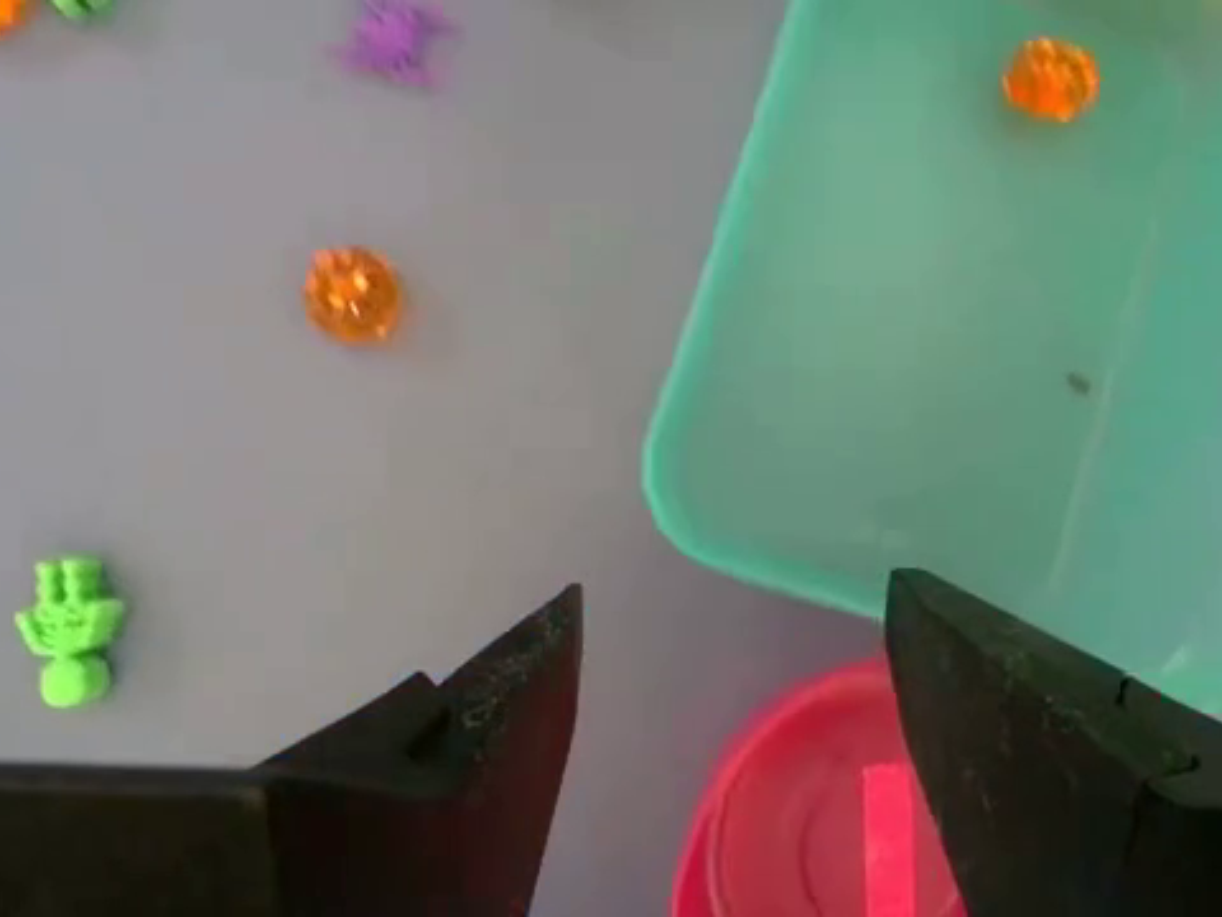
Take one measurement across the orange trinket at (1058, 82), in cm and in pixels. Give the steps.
Actual size ≈ 2.5 cm
Opposite edges: (1003, 69), (1097, 92)
Size in the image = sqrt((1097 - 1003)^2 + (92 - 69)^2) = 97 px
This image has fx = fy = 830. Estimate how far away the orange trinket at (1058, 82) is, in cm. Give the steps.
Distance from the camera = focal length * actual size / size in the image = 830 * 2.5 / 97 = 21.4 cm
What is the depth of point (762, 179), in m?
0.224
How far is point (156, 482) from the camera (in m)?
0.209
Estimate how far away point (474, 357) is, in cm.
21.6
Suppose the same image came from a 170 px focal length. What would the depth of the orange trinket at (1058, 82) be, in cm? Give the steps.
Distance from the camera = focal length * actual size / size in the image = 170 * 2.5 / 97 = 4.4 cm
